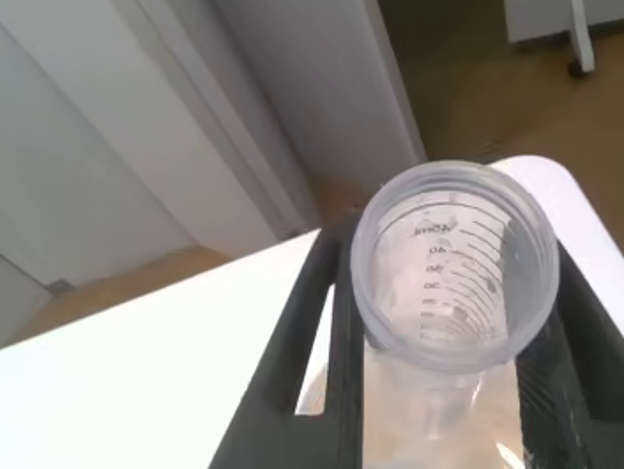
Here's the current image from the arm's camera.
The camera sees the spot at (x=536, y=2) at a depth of 127 centimeters.
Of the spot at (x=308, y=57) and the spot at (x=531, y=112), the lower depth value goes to the spot at (x=308, y=57).
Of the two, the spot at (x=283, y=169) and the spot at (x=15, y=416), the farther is the spot at (x=283, y=169).
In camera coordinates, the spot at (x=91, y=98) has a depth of 106 centimeters.
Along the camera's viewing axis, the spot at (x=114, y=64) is 88 centimeters out.
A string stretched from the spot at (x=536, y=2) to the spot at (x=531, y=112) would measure 25 centimeters.
